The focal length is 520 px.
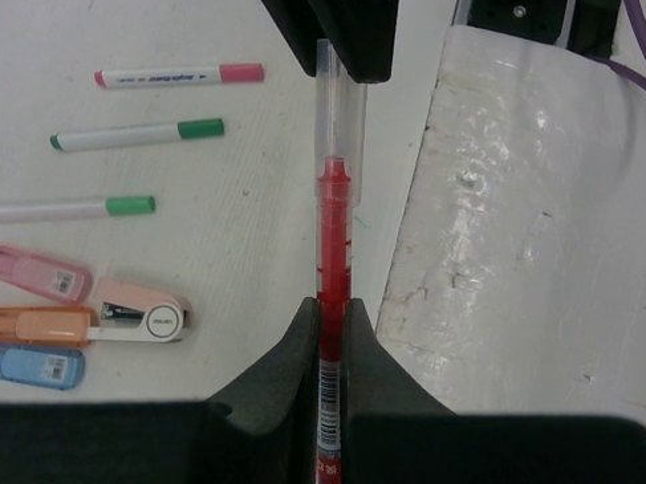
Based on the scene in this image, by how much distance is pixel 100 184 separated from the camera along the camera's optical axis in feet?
1.256

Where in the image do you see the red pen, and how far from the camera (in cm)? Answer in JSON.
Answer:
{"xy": [333, 220], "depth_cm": 13.7}

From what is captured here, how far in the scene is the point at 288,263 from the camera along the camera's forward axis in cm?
36.7

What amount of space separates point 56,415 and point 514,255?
35.2 cm

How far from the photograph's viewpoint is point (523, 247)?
35.4cm

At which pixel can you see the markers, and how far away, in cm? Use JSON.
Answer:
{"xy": [25, 325], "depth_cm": 35.6}

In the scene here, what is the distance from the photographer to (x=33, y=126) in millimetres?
392

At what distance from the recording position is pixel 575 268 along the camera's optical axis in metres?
0.350

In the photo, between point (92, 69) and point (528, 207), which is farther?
point (92, 69)

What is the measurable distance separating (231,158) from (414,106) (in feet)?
0.459

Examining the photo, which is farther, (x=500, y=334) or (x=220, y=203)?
(x=220, y=203)

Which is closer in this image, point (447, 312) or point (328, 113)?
point (328, 113)

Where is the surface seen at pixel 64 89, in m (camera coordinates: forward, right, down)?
(0.396, -0.192, -0.113)

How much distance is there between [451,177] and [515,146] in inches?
2.07

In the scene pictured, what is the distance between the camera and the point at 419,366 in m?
0.345

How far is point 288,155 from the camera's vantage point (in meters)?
0.380

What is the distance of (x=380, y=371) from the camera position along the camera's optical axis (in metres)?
0.090

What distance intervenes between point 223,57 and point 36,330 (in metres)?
0.233

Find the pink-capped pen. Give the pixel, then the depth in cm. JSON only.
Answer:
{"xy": [179, 77], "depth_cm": 38.9}

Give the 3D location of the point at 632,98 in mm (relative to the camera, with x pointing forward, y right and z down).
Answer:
(368, 231, -107)
